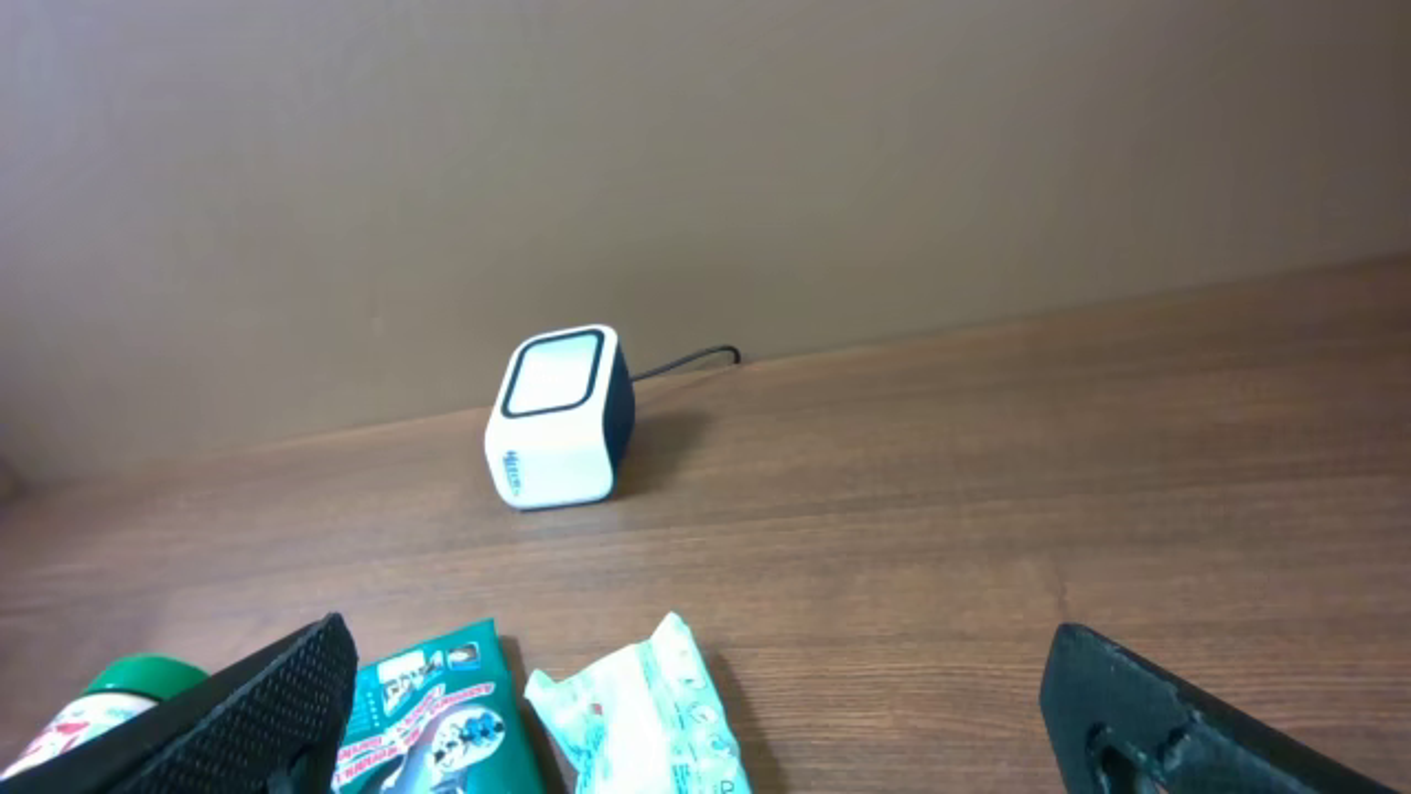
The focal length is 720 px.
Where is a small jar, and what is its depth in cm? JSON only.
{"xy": [144, 680], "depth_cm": 33.8}
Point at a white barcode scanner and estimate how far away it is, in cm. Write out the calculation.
Pixel: (565, 406)
Edge pixels: (488, 429), (634, 407)
Size in the image = √((634 - 488)² + (429 - 407)²) = 148 px
Real size ≈ 10.6 cm
Depth = focal length · real size / size in the image = 720 · 10.6 / 148 = 51.6 cm
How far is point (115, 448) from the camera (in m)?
0.816
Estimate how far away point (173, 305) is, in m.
0.705
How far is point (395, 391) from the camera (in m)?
0.715
